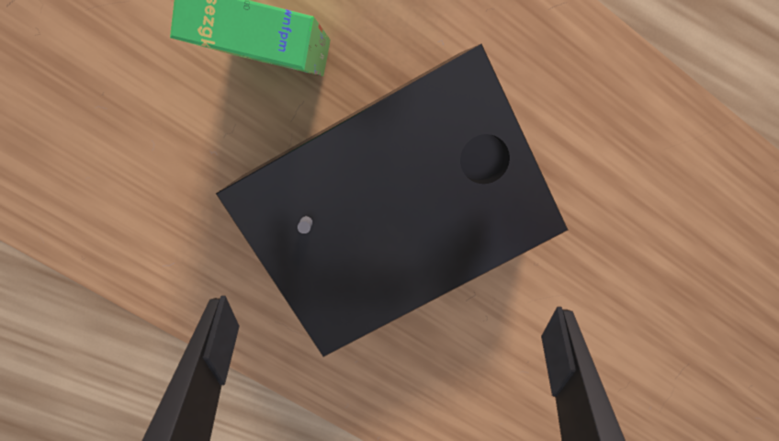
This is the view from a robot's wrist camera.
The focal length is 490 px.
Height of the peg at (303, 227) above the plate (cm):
0.7 cm
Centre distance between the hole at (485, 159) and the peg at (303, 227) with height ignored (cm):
6.6 cm
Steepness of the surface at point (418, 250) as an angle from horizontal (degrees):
0°
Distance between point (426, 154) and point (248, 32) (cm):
6.8 cm
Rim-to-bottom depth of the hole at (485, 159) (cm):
0.8 cm
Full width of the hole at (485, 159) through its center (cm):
1.7 cm
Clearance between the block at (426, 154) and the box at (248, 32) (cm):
1.8 cm
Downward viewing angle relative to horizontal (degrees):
75°
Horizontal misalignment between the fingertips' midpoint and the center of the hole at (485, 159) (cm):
5.1 cm
